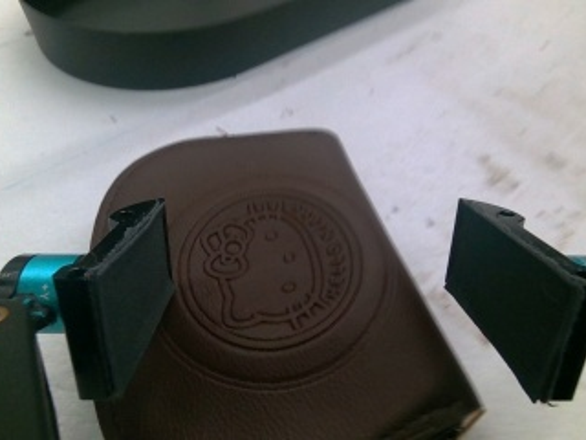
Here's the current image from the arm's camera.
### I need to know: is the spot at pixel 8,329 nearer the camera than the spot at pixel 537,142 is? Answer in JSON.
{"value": true}

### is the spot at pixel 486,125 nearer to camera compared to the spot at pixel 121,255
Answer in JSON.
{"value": false}

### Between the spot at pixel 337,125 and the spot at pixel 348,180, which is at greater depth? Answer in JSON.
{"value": "spot at pixel 337,125"}

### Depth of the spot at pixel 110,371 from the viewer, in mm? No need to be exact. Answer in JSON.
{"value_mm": 65}

